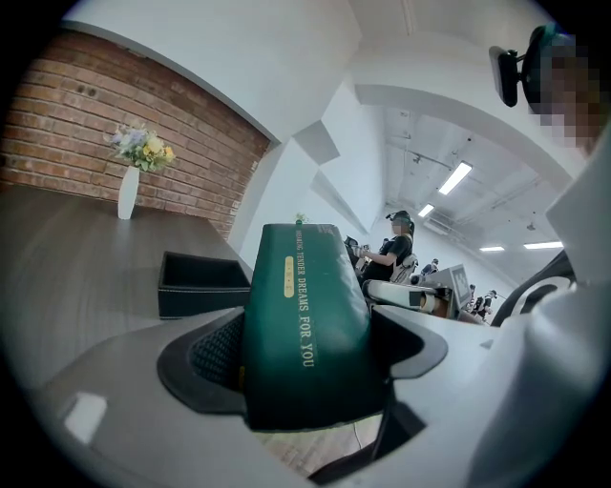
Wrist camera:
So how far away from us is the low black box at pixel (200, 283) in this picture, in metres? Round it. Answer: about 0.34m
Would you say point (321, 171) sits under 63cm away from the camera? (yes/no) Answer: no
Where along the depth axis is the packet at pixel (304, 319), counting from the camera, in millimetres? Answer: about 93mm
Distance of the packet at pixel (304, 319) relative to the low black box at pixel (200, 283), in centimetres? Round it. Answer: about 38cm
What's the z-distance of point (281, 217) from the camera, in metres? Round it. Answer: about 1.09m
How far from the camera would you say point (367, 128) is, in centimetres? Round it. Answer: about 152cm
